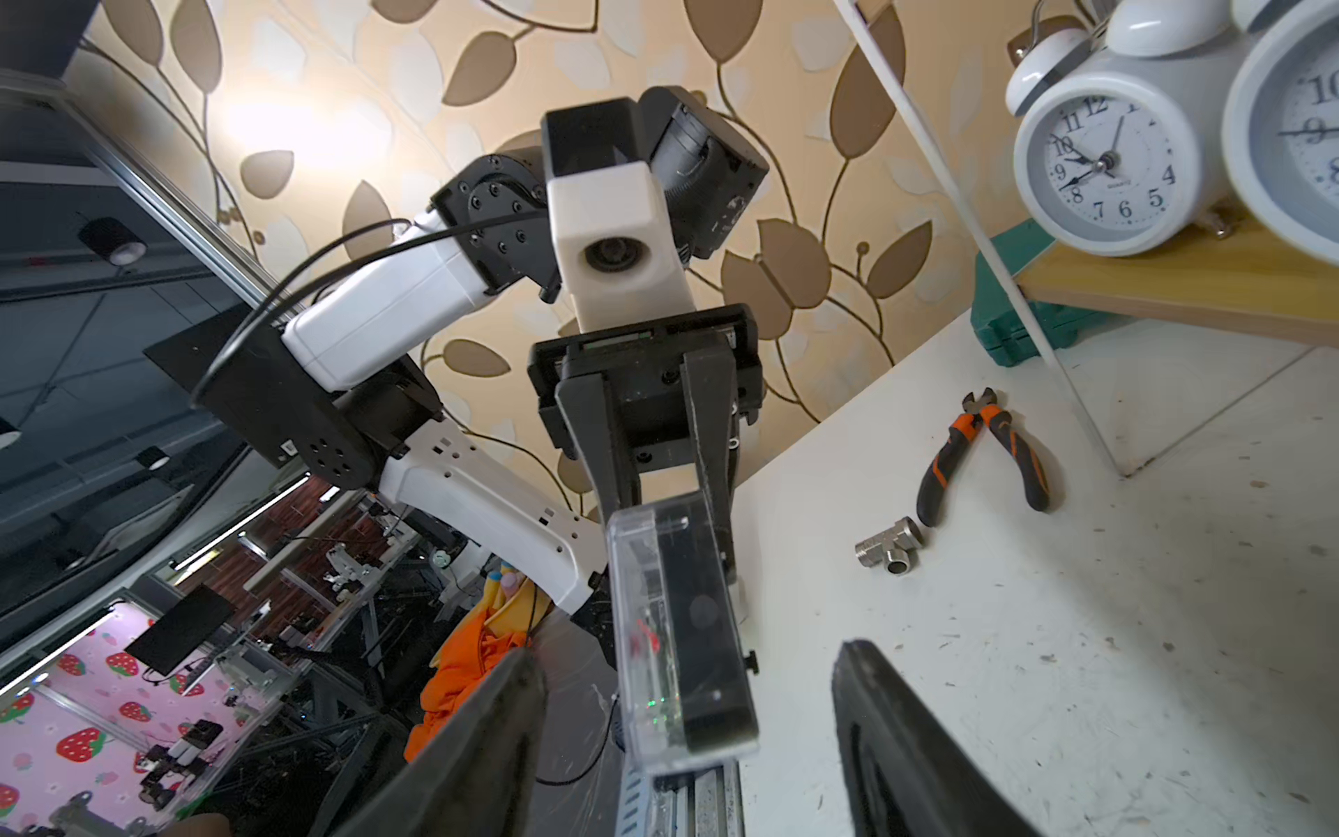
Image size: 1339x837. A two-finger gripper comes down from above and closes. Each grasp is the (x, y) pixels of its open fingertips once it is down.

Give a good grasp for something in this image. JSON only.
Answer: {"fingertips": [[852, 571], [935, 532]]}

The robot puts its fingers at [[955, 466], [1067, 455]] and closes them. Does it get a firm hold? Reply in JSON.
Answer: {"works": false, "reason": "finger_hits_object"}

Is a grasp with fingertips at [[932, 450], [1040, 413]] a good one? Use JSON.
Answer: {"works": true}

